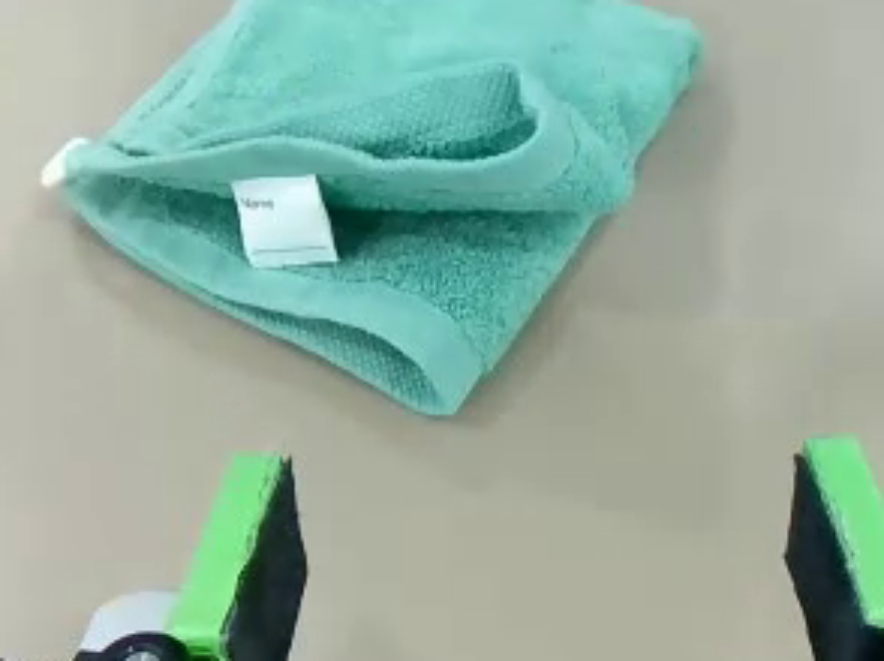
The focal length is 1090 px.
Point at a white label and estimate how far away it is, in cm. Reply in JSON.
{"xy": [284, 220], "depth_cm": 34.5}
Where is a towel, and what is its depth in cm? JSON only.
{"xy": [383, 139], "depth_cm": 37.0}
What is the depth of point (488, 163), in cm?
33.4
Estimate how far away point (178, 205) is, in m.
0.361
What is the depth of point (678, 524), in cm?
30.9
